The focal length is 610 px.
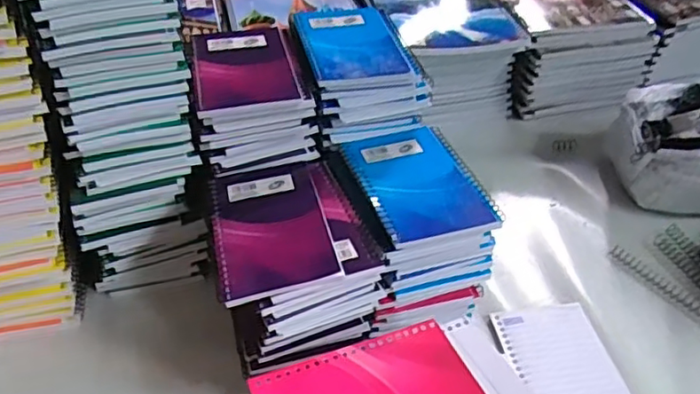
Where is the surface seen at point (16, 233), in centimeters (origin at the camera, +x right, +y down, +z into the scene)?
(-24.8, 2.7, 44.9)

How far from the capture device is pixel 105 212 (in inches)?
19.33

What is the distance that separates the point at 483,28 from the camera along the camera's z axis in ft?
2.299

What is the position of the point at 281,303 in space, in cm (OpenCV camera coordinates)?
(-4.5, 7.0, 39.8)

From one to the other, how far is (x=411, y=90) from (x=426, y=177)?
0.081 metres

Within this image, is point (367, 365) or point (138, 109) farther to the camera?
point (138, 109)

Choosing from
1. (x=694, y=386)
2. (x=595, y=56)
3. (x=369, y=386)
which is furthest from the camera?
(x=595, y=56)

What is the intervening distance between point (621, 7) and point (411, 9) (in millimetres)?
255

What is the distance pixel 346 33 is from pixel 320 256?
240 millimetres

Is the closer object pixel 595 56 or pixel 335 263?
pixel 335 263

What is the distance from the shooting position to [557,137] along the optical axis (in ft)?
2.376

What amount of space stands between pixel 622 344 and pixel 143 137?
1.364 ft

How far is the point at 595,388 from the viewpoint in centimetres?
46.3

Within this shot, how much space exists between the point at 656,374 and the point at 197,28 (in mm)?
565

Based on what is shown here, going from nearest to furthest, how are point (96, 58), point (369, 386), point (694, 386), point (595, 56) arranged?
point (369, 386), point (96, 58), point (694, 386), point (595, 56)

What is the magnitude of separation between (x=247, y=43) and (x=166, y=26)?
0.131 m

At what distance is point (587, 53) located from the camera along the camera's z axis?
709 millimetres

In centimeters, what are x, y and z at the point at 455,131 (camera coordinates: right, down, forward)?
(12.7, -7.9, 73.7)

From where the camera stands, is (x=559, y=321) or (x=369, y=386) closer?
(x=369, y=386)

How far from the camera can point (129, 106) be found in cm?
43.8

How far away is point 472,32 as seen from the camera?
694 millimetres

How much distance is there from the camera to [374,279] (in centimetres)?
42.2

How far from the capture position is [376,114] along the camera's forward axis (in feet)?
1.679
